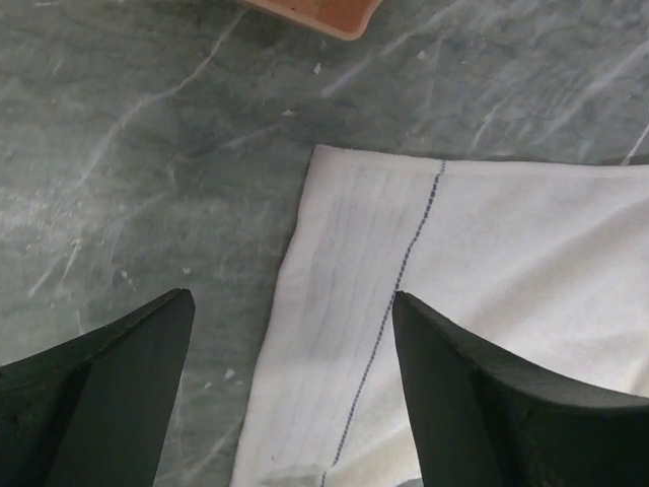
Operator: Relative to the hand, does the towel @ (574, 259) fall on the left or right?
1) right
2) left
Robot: 1
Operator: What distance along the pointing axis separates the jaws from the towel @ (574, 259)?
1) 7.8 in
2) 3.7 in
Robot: 2
